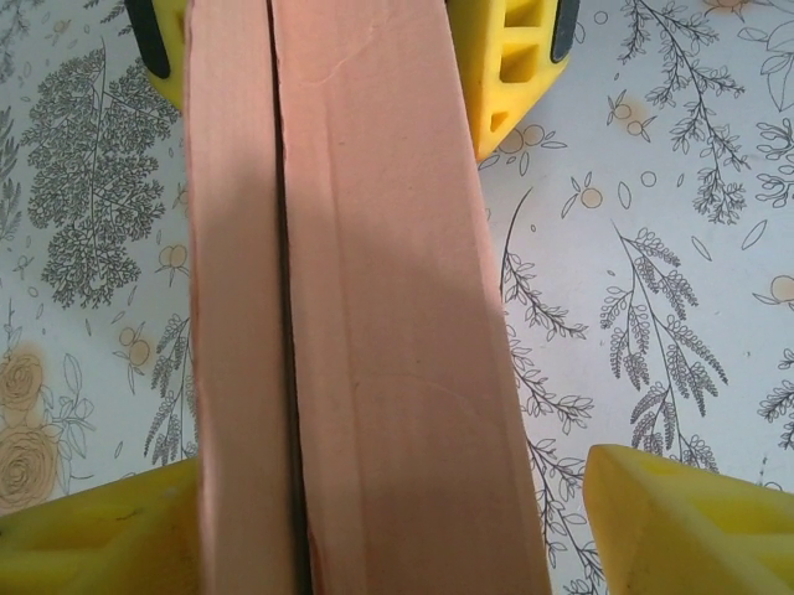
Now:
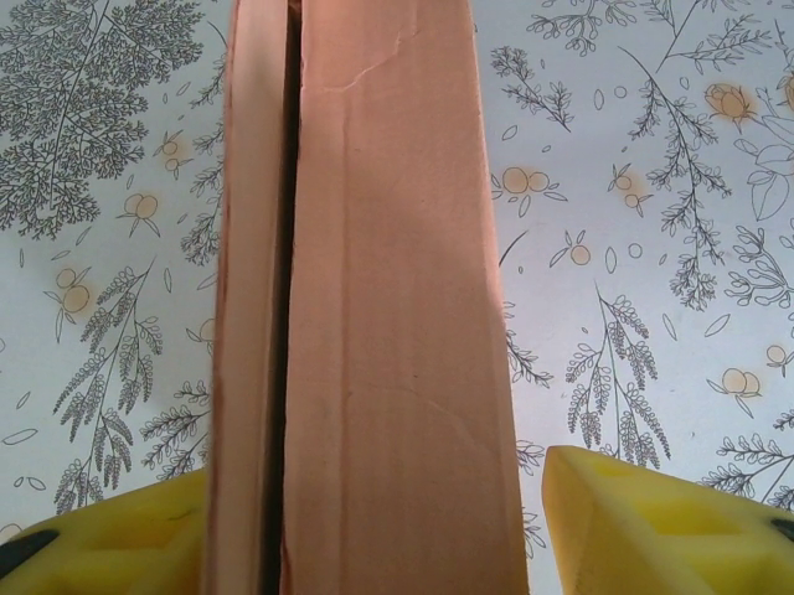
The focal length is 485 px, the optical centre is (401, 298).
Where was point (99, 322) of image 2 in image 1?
[163, 369]
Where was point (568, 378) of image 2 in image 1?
[604, 325]
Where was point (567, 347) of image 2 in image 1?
[596, 294]
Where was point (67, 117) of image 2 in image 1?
[95, 193]
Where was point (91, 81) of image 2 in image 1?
[106, 155]
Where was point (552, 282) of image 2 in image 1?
[568, 232]
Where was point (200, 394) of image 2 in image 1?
hidden
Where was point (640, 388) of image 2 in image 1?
[681, 318]
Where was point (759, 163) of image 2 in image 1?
[771, 48]
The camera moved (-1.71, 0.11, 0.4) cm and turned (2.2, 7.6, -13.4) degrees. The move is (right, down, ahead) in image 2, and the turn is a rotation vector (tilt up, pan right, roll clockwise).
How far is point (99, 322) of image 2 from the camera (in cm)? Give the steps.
In image 1: (163, 369)
Lens distortion: small
With the camera's turn undone = (163, 369) rotated by (-2.2, -7.6, 13.4) degrees = (63, 324)
Parallax in x = 63 - 99 = -36 px
Pixels from centre = 63 - 401 = -338 px
Depth = (focal length · move right - pixels from centre · move ahead) / parallax = (485 · (-1.71) - (-338) · 0.4) / (-36) = (-829.35 - (-135.2)) / (-36) = -694.15 / (-36) = 19.3 cm
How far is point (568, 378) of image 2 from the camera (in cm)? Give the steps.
In image 1: (604, 325)
Lens distortion: small
With the camera's turn undone = (604, 325) rotated by (-2.2, -7.6, 13.4) degrees = (520, 379)
Parallax in x = 520 - 568 = -48 px
Pixels from centre = 520 - 401 = 119 px
Depth = (focal length · move right - pixels from centre · move ahead) / parallax = (485 · (-1.71) - 119 · 0.4) / (-48) = (-829.35 - 47.6) / (-48) = -876.95 / (-48) = 18.3 cm
